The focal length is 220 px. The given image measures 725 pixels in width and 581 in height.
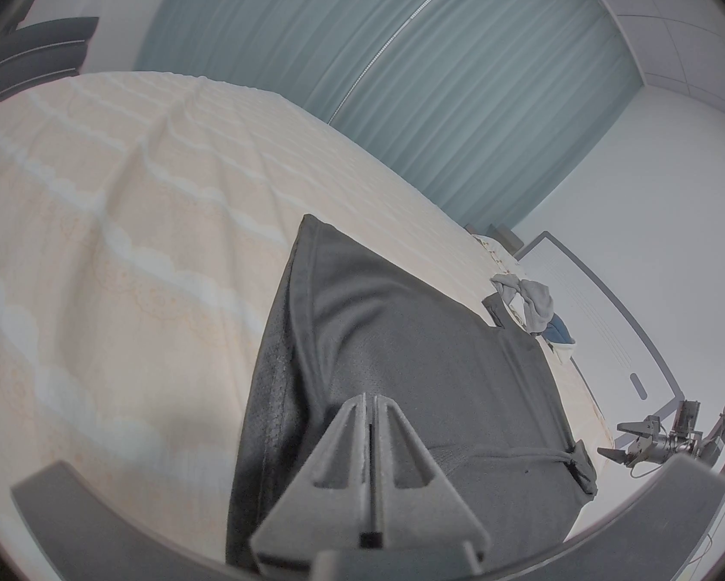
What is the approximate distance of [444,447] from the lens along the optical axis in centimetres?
11.9

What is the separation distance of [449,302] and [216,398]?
0.251m

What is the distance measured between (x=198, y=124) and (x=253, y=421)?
13.46 inches

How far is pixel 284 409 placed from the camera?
86mm

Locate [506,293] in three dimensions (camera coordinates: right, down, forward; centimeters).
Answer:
(45.6, 1.1, 63.2)

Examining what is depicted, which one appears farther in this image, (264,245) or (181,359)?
(264,245)

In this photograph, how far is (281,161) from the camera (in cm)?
27.0

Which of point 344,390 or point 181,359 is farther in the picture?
point 344,390

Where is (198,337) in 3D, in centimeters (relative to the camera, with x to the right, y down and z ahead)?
(-7.4, 2.1, 8.6)

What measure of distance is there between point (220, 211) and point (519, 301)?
74.6 cm

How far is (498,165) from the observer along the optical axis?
4.564 feet

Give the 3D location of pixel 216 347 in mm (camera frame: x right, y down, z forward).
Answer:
(-67, 26, 89)

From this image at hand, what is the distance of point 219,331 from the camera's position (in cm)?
9.5

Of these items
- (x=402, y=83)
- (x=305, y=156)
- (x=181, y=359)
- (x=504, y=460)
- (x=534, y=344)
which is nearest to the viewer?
(x=181, y=359)

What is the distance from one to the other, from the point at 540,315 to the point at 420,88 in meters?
1.450

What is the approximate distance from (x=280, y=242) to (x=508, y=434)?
10.60 inches

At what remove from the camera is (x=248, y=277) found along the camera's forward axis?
126 millimetres

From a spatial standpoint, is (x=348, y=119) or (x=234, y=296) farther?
(x=348, y=119)

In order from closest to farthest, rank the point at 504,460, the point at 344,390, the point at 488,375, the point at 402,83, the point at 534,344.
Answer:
the point at 344,390, the point at 504,460, the point at 488,375, the point at 534,344, the point at 402,83

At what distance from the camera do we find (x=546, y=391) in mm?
314

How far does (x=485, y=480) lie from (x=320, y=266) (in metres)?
0.198

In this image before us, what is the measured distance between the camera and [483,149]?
4.317 ft

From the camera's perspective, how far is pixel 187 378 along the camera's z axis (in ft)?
0.240
